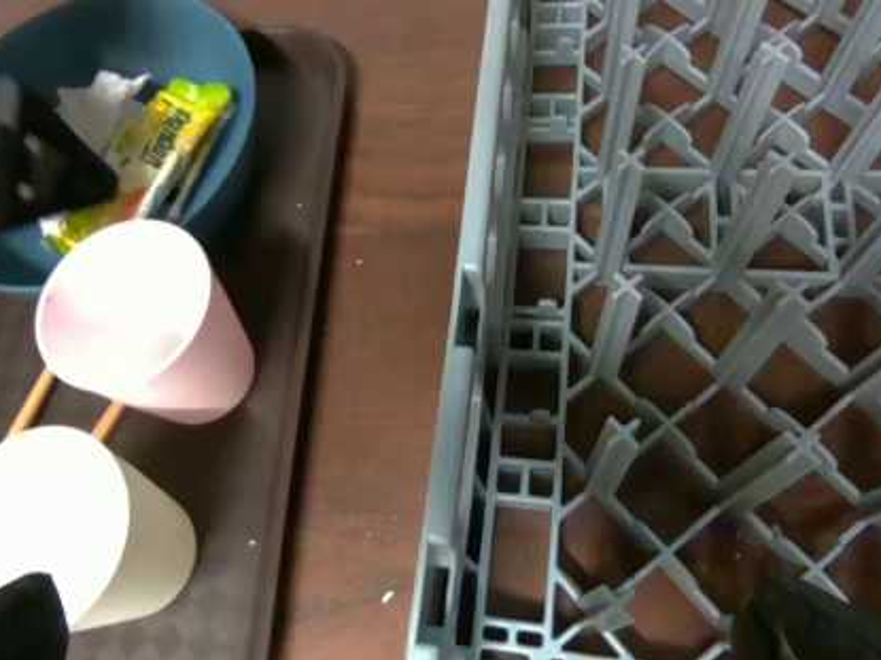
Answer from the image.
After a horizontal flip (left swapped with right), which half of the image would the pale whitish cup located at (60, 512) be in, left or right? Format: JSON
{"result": "right"}
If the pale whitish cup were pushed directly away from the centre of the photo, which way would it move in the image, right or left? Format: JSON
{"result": "left"}
